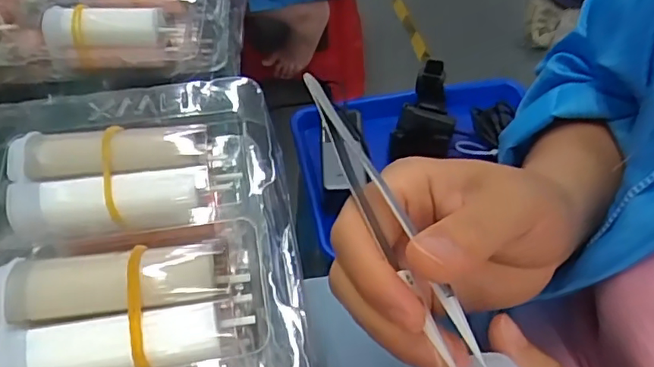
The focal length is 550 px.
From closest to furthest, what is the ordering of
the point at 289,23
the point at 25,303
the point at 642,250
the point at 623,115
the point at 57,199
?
the point at 25,303
the point at 57,199
the point at 642,250
the point at 623,115
the point at 289,23

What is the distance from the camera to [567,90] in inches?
13.15

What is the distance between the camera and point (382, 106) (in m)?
0.736

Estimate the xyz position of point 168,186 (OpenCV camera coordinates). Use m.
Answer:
(-0.052, 0.001, 0.181)

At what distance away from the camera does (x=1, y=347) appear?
0.145m

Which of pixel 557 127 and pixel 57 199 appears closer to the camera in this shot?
pixel 57 199

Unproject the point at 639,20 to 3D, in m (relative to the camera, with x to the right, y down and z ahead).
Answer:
(0.156, -0.081, 0.275)

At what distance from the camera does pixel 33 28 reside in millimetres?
342

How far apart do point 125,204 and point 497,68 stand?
2106 millimetres

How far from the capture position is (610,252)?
0.793 feet

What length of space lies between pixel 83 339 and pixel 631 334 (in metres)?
0.215

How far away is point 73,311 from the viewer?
150 mm

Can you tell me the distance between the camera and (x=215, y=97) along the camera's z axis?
8.44 inches

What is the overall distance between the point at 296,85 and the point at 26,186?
1141 millimetres

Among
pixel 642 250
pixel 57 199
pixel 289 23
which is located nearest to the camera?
pixel 57 199

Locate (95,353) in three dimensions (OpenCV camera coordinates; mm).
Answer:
(-63, 46, 149)

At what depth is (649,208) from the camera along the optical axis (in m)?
0.228

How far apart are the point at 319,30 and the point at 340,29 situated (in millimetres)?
66

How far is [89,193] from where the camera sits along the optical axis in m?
0.180

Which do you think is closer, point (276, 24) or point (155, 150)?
point (155, 150)

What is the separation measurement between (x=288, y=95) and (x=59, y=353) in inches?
46.83

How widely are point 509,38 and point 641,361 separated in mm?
2064

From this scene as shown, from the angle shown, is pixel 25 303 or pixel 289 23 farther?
pixel 289 23
